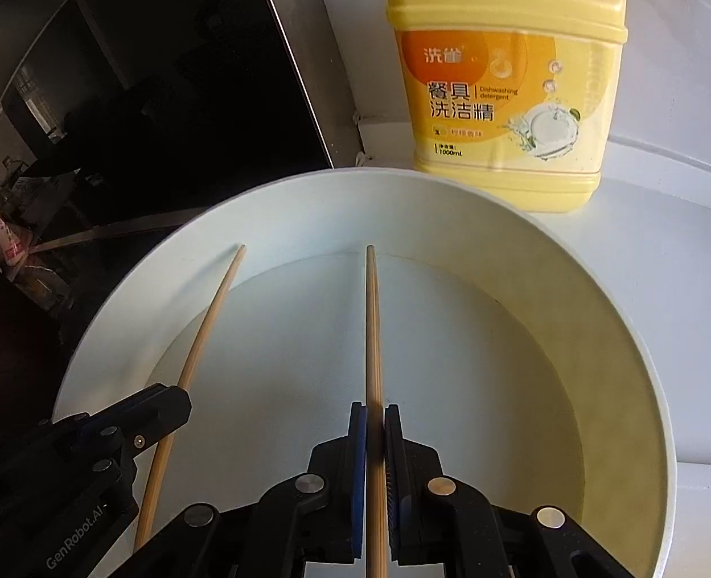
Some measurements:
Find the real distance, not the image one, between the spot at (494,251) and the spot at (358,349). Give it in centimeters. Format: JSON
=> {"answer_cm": 8.3}
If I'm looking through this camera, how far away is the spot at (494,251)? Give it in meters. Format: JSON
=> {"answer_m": 0.155}
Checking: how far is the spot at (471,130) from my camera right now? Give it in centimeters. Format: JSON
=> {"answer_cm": 19.1}
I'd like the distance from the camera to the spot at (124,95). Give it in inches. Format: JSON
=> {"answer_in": 8.9}
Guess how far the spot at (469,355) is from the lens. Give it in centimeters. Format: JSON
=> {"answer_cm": 16.0}
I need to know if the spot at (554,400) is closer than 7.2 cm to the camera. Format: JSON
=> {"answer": false}
